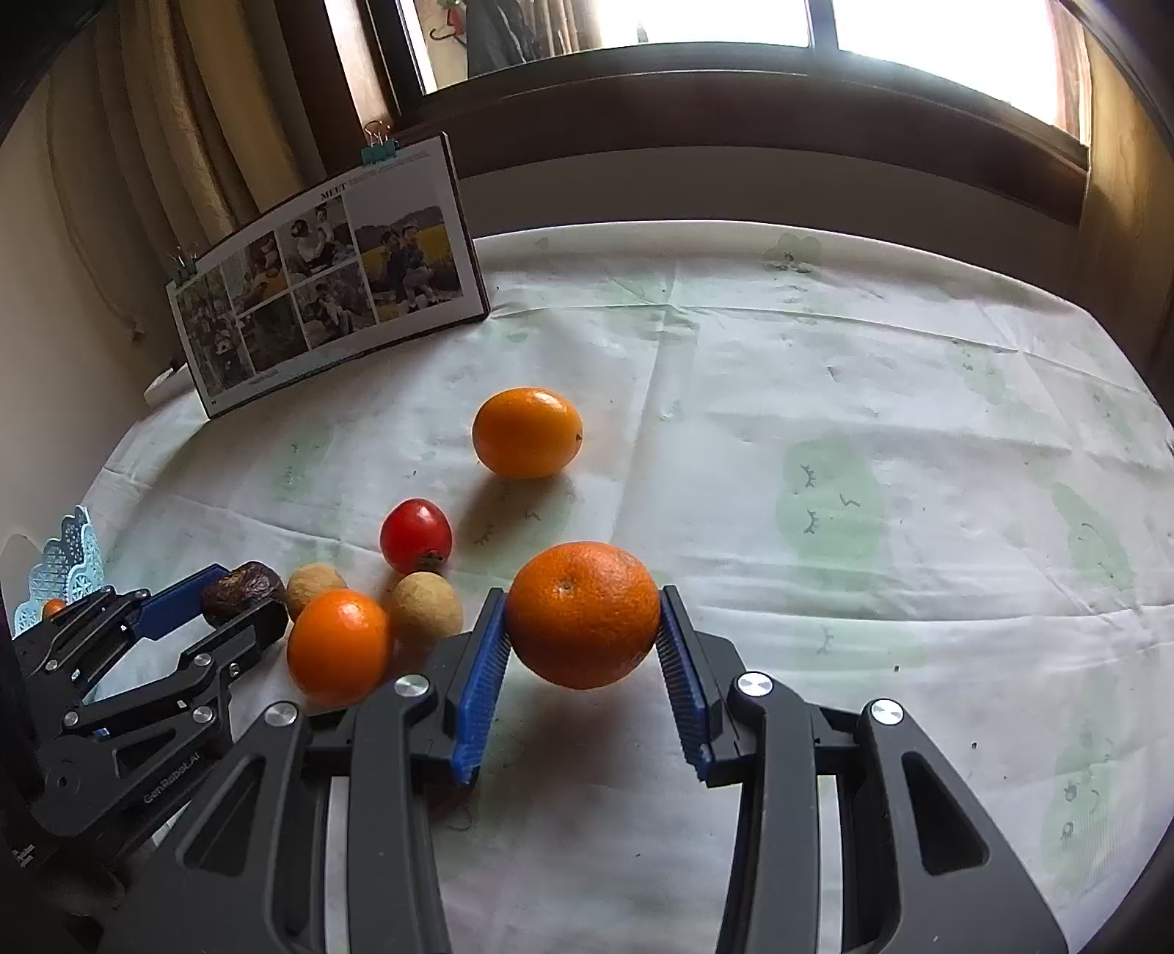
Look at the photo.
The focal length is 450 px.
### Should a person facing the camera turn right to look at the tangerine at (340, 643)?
Yes.

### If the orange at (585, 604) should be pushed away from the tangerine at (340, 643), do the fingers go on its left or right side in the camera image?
Left.

